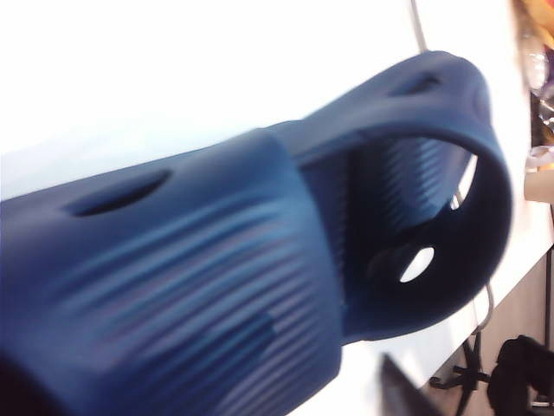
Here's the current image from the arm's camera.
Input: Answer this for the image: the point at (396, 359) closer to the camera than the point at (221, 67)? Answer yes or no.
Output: No.
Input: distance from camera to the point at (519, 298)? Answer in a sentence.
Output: The point at (519, 298) sits 160 in from the camera.
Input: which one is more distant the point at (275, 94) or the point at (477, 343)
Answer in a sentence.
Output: Seen from the camera, of the point at (275, 94) and the point at (477, 343) the further one is the point at (477, 343).
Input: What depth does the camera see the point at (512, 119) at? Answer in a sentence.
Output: The camera sees the point at (512, 119) at a depth of 26 in.
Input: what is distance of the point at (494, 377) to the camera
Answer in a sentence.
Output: Looking through the camera, the point at (494, 377) is about 99 in away.
